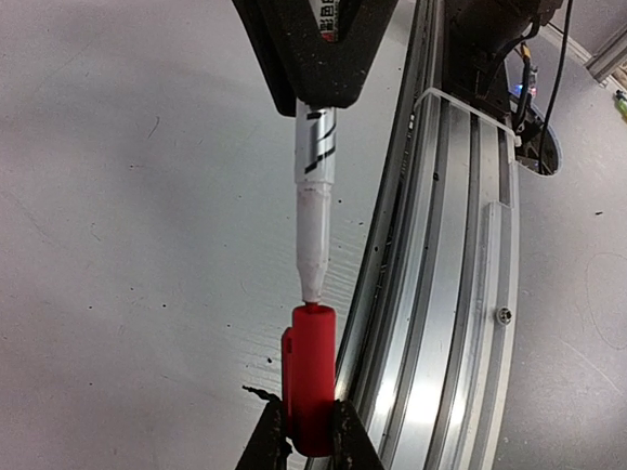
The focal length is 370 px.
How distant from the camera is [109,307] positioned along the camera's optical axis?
0.167 metres

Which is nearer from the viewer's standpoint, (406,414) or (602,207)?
(406,414)

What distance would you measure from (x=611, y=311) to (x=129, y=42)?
0.454 m

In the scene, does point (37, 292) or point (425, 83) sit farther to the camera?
point (425, 83)

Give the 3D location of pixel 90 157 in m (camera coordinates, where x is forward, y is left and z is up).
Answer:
(0.191, 0.134, 0.046)

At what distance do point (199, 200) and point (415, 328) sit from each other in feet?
0.461

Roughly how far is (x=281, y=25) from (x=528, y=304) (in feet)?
0.773

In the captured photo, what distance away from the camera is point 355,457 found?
0.212 feet

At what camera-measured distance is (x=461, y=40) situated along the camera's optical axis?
0.309 m

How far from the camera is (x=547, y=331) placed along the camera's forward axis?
219mm

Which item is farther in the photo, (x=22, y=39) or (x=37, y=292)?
(x=22, y=39)

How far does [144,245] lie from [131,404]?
8.3cm

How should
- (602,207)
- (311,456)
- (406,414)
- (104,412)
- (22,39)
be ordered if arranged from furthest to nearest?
(602,207)
(22,39)
(406,414)
(104,412)
(311,456)

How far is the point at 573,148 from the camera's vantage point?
12.48 inches

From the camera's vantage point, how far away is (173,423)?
155 mm

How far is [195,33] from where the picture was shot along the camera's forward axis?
248 millimetres

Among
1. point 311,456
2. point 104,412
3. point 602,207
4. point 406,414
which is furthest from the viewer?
point 602,207

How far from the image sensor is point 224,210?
20.4 centimetres

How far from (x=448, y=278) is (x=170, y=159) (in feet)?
0.597

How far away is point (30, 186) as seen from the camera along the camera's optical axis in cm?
17.4

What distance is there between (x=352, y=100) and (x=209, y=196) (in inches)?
5.45

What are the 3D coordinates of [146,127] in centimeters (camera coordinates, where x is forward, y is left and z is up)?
(20.8, 10.5, 6.7)

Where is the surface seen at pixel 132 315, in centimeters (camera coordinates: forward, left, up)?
(16.9, 9.2, -4.1)
